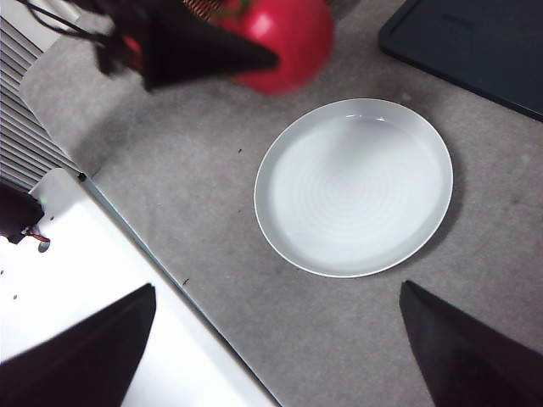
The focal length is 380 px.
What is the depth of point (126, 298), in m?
0.109
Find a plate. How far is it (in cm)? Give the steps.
Position in the image: (280, 229)
Endpoints: (254, 188), (453, 188)
Size in the image = 453 − 254 = 199 px
Physical size ≈ 18.6 cm
Distance from the camera = focal length × physical size / size in the image = 380 × 18.6 / 199 = 35.5 cm
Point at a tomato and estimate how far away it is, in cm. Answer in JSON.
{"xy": [285, 38], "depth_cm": 23.6}
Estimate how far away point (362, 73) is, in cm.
42.5
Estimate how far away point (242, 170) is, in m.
0.432
